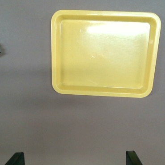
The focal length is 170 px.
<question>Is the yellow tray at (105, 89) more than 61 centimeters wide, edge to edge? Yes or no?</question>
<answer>no</answer>
